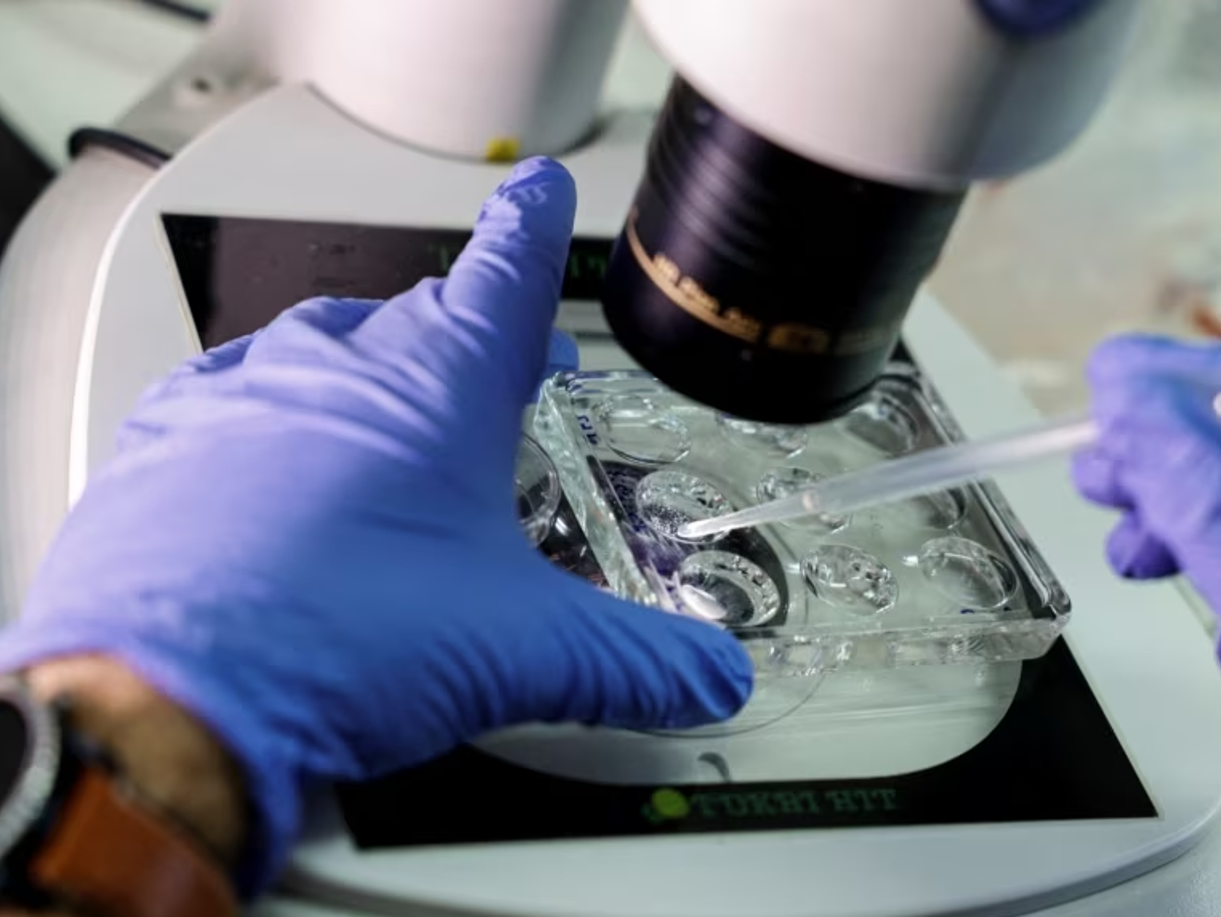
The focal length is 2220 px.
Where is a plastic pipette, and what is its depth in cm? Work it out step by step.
Position in the image: (909, 476)
Opposite edges: (676, 533), (1096, 432)
Size in the image = √((1096 - 676)² + (533 - 432)²) = 432 px
Actual size ≈ 8.4 cm
Depth = focal length × actual size / size in the image = 2220 × 8.4 / 432 = 43.2 cm
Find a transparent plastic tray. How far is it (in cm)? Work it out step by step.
Position in the image: (809, 561)
Opposite edges: (534, 430), (1064, 621)
Size in the image = √((1064 - 534)² + (621 - 430)²) = 563 px
Actual size ≈ 11.5 cm
Depth = focal length × actual size / size in the image = 2220 × 11.5 / 563 = 45.3 cm
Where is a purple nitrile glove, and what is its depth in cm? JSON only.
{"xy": [361, 539], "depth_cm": 38.7}
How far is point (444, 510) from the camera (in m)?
0.399
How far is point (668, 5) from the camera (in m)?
0.376
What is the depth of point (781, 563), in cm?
45.0
